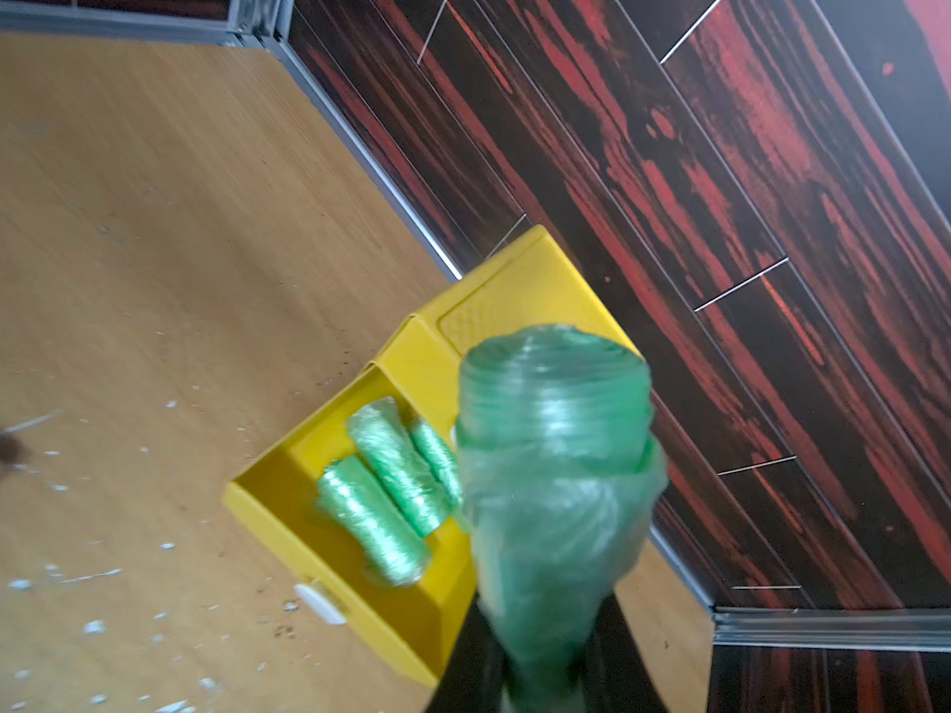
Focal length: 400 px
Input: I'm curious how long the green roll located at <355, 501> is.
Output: 0.108 m
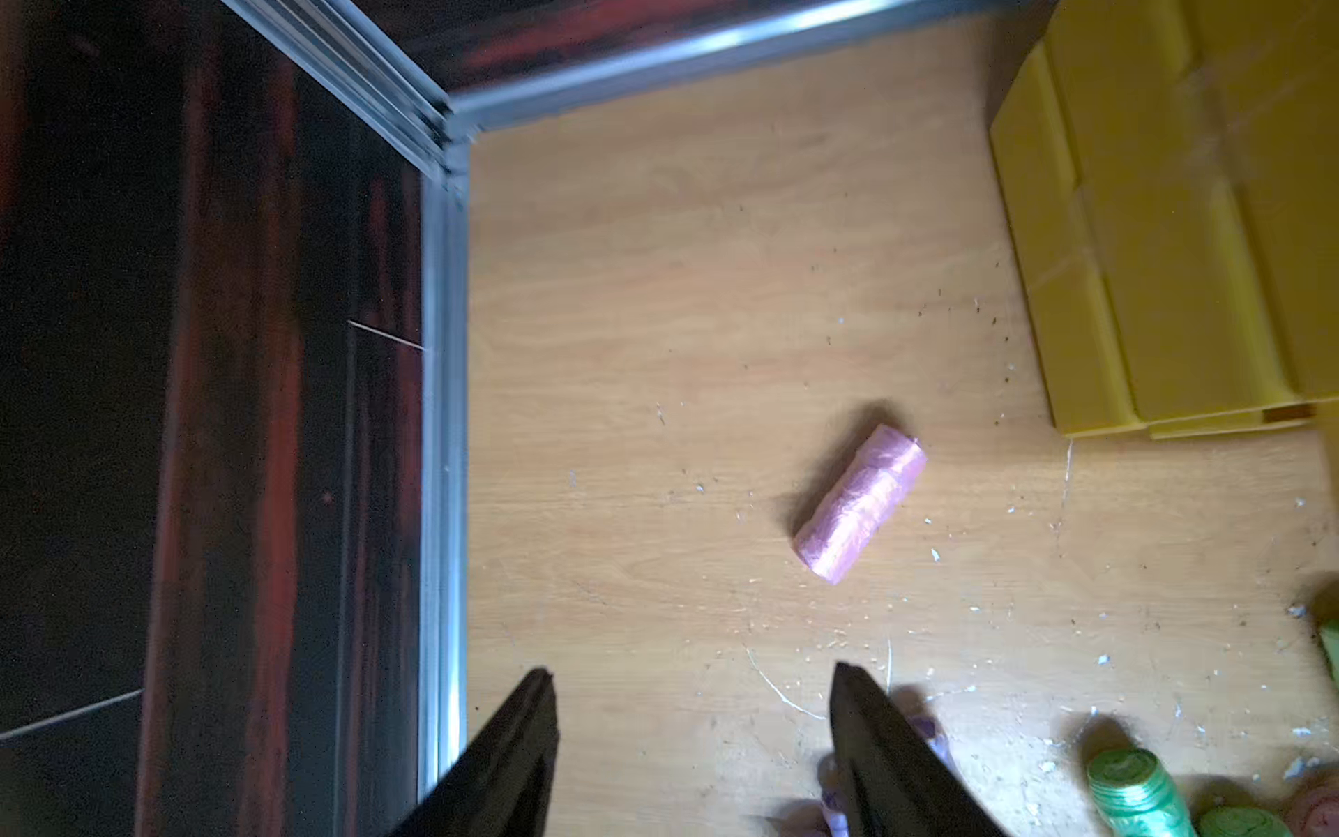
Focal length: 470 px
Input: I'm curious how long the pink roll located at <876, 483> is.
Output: 0.096 m
